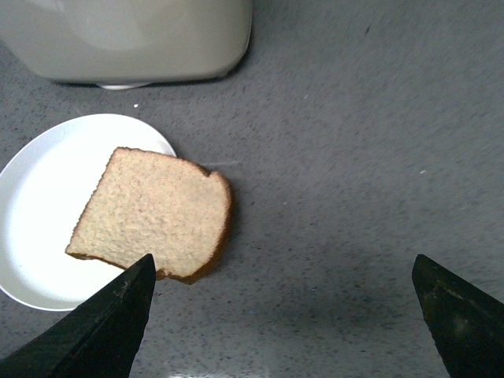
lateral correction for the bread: Left.
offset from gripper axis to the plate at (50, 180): Left: 210 millimeters and down: 75 millimeters.
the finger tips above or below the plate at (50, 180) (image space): Below.
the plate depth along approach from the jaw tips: 198 millimeters.
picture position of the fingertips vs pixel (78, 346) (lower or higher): Higher.
